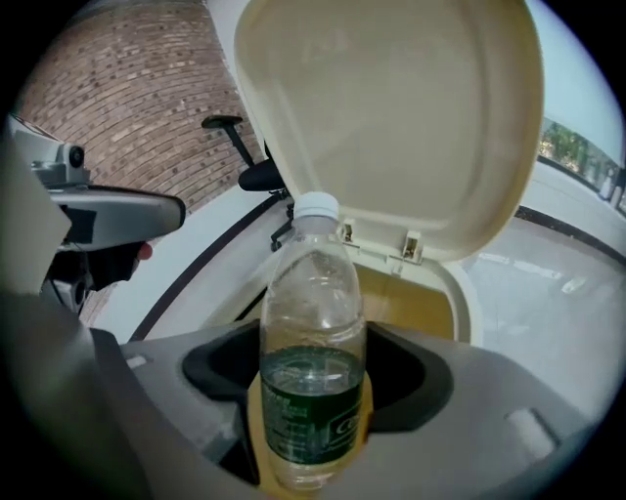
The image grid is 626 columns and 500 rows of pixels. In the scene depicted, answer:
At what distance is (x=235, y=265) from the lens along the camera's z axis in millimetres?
911

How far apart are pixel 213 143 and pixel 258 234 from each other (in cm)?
80.3

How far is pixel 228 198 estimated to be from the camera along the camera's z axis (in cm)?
103.4

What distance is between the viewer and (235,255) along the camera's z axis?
0.970 meters

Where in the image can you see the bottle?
(311, 293)

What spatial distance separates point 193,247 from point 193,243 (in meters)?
0.027

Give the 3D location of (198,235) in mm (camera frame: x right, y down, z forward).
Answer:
(-827, -109, 881)

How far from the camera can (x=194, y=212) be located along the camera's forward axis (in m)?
0.846

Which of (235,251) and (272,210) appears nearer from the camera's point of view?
(235,251)

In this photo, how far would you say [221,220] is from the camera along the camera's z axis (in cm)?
101.9

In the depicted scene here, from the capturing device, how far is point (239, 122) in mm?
523

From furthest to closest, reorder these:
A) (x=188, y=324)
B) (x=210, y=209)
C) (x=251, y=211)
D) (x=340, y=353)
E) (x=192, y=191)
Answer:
(x=251, y=211) > (x=210, y=209) > (x=192, y=191) > (x=188, y=324) > (x=340, y=353)

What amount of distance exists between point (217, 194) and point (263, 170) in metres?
0.750

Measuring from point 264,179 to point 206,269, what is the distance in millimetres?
835

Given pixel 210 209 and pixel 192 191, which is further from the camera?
pixel 210 209

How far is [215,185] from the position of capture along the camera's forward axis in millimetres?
936

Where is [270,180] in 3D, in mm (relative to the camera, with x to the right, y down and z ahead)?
(-157, -251, 478)

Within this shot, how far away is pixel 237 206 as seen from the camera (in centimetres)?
111.0
